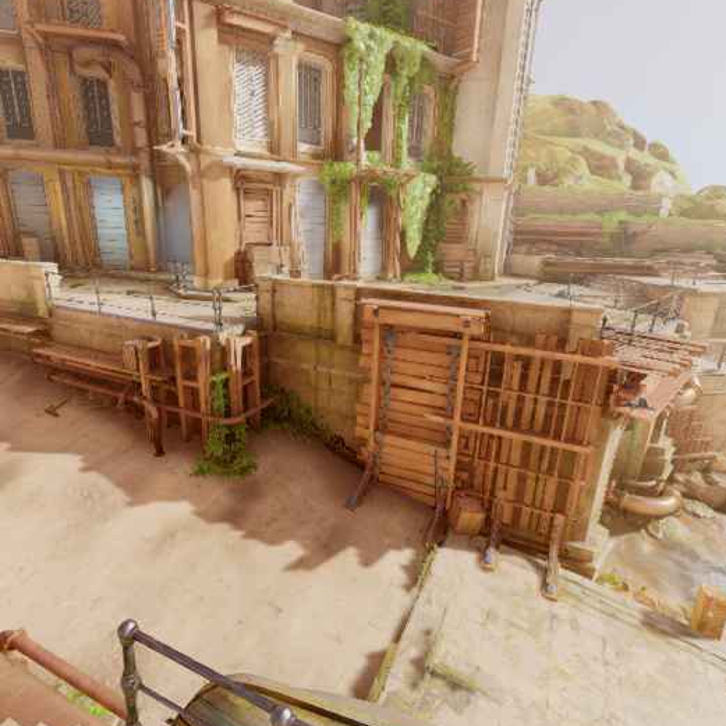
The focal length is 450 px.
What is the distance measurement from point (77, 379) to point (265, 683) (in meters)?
10.7

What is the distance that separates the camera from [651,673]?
7.82 m

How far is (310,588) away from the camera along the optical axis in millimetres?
8078

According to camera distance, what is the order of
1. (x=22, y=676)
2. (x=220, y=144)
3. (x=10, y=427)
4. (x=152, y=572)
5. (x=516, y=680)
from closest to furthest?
(x=22, y=676)
(x=516, y=680)
(x=152, y=572)
(x=10, y=427)
(x=220, y=144)

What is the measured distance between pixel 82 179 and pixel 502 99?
18178mm

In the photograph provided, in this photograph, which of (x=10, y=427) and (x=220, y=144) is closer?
(x=10, y=427)

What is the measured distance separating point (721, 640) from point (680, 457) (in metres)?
8.02

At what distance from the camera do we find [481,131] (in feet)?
64.5

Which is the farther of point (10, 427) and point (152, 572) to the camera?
point (10, 427)

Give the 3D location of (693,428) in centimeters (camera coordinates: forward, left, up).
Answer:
(1608, -1176, -234)

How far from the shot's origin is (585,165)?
32.0 meters

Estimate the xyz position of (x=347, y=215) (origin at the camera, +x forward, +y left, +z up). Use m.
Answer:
(17.67, 0.62, 5.86)

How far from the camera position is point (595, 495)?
31.6 ft

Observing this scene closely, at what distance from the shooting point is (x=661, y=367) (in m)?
8.81

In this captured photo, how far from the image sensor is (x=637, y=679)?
767 centimetres

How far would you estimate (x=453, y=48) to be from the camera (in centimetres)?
1871

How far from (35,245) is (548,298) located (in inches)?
822

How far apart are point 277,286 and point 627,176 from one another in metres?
31.7

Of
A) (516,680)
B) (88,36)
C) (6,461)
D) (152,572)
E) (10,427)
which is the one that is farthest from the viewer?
(88,36)

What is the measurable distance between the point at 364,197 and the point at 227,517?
13.4 m

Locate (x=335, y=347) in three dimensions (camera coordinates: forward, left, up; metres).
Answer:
(11.25, 0.71, 0.38)

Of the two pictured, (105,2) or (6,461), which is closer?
(6,461)

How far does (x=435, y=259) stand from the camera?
20.8m
